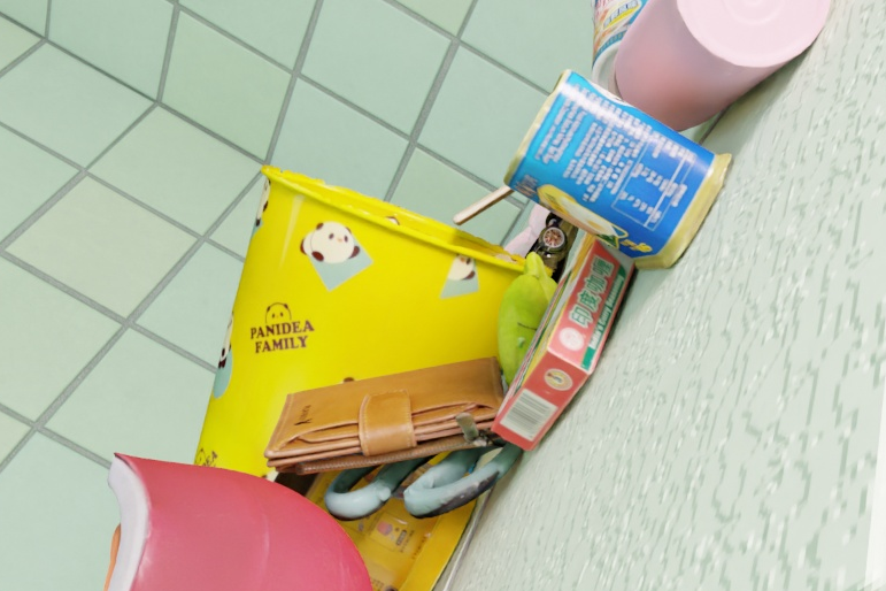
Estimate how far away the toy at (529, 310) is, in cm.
63.4
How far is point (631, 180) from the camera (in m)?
0.460
